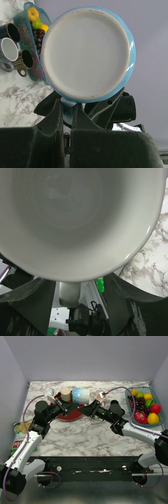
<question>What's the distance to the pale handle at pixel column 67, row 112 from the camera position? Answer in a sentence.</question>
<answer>The depth is 103 millimetres.</answer>
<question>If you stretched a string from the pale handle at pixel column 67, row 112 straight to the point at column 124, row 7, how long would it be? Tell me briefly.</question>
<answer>Estimated: 797 millimetres.</answer>
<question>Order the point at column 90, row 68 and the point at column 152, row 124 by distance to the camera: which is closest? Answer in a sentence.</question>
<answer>It's the point at column 90, row 68.</answer>
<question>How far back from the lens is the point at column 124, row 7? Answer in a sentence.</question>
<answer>It's roughly 737 millimetres from the lens.</answer>
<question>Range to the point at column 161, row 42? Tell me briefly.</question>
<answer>725 millimetres from the camera.</answer>
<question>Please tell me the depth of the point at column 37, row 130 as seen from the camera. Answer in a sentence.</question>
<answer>I'd estimate 40 millimetres.</answer>
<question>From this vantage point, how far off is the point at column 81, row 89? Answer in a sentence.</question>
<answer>I'd estimate 115 millimetres.</answer>
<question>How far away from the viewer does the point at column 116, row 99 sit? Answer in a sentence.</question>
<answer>The depth is 210 millimetres.</answer>
